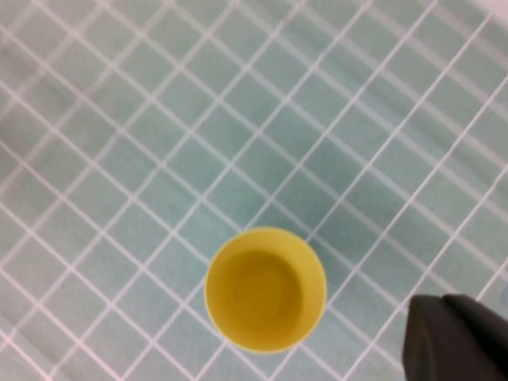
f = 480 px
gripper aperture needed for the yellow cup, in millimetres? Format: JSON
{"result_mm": 82}
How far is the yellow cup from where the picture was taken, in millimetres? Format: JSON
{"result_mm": 396}
